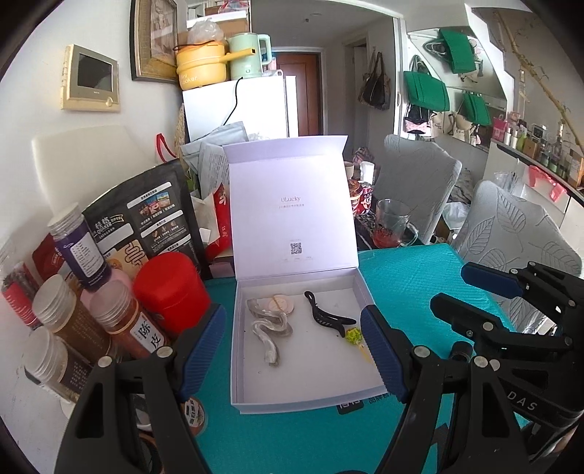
**What is the distance between the camera and pixel (206, 89)? Use mm. Roughly is fine. Format: JSON**
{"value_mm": 732}

**farther from camera: pixel (435, 105) or pixel (377, 194)? Format: JSON**
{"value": "pixel (435, 105)"}

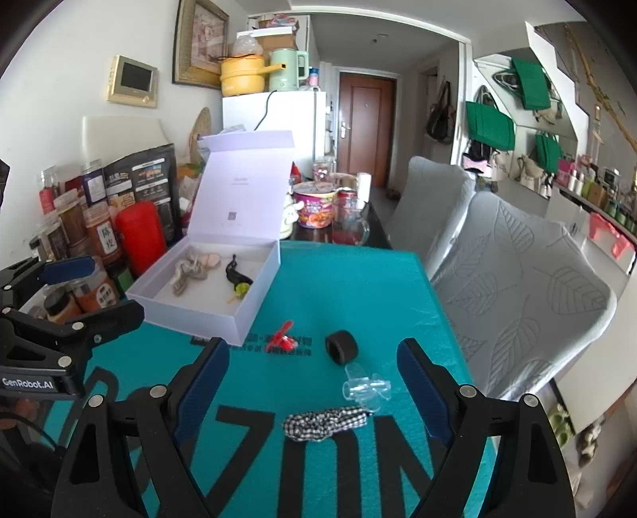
**What is the distance between the camera and pixel (221, 373)? Use mm. Roughly is fine. Format: JSON**
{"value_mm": 97}

**farther from camera: pixel (380, 91) or pixel (342, 209)? Format: JSON**
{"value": "pixel (380, 91)"}

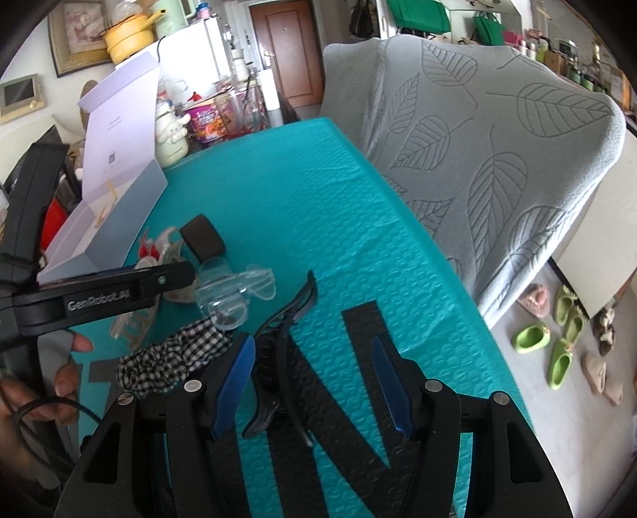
**What is the distance between the camera and pixel (198, 408)? Use mm. Roughly is fine. Format: JSON**
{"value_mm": 66}

**farther from camera: pixel (483, 199) or pixel (151, 252)? Format: JSON**
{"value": "pixel (483, 199)"}

